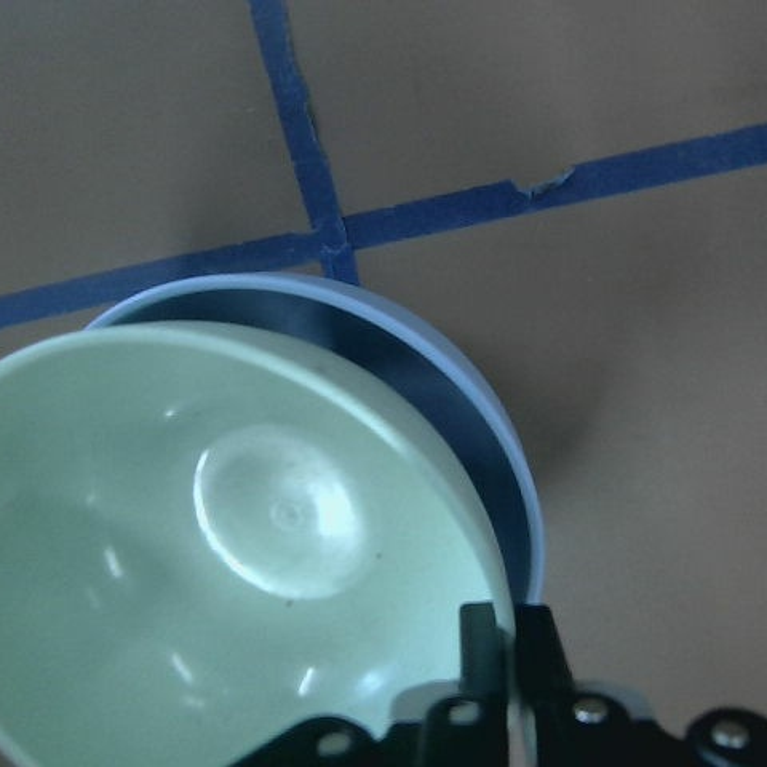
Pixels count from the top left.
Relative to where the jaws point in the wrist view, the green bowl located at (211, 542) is 0.7 cm up.
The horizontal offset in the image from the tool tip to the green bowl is 8.1 cm left.
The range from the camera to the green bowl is 21.3 cm.
